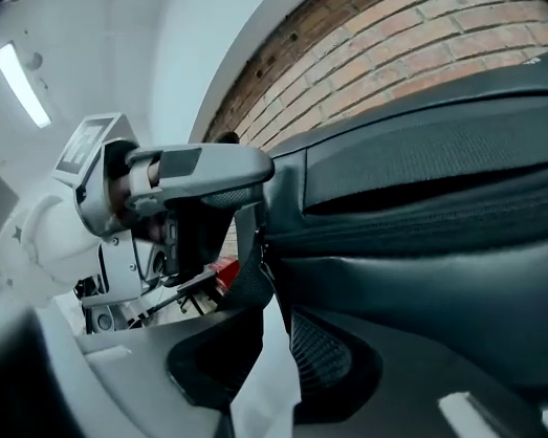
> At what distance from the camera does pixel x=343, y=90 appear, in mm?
330 mm
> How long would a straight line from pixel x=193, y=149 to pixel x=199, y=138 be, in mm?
1019 mm
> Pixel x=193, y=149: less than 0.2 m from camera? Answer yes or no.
Yes
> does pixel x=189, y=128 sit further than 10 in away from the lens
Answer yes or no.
Yes
